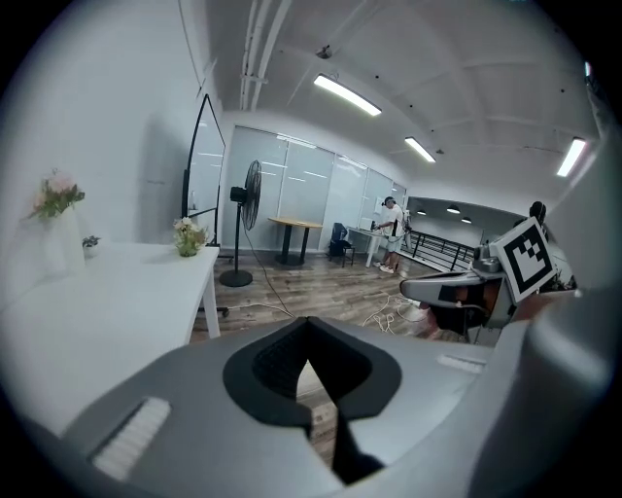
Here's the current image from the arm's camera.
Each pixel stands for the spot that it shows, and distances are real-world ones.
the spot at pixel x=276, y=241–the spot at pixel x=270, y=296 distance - 1.73 metres
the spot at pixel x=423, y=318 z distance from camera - 1.50 metres
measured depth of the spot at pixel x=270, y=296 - 1.57 metres
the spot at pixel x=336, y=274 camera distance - 2.47 metres
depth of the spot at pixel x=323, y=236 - 3.58 metres
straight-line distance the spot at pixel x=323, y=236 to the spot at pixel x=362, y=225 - 0.99 metres
